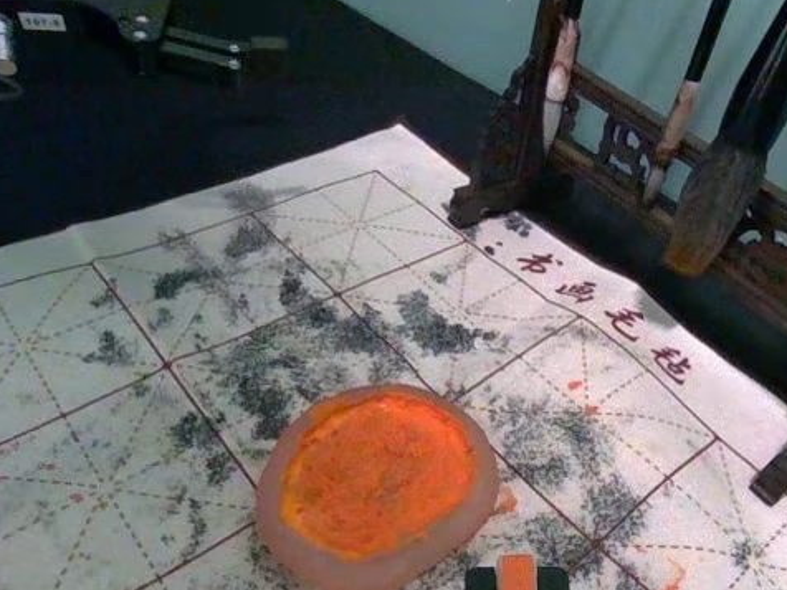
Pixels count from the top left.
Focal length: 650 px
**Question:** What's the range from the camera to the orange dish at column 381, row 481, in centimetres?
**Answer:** 27.9 centimetres

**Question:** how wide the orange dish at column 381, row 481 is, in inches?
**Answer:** 4.0 inches

